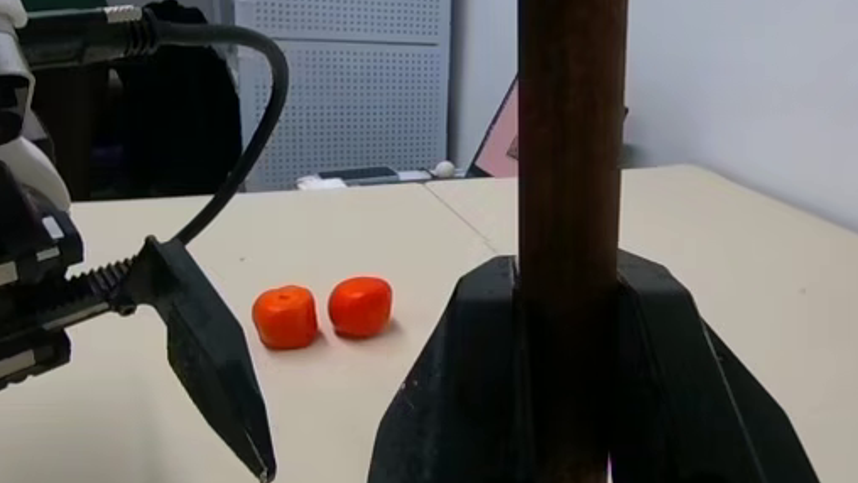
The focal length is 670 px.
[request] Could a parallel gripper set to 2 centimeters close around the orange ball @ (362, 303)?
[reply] nope
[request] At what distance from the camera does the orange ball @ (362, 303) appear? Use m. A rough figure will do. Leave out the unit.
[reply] 0.41
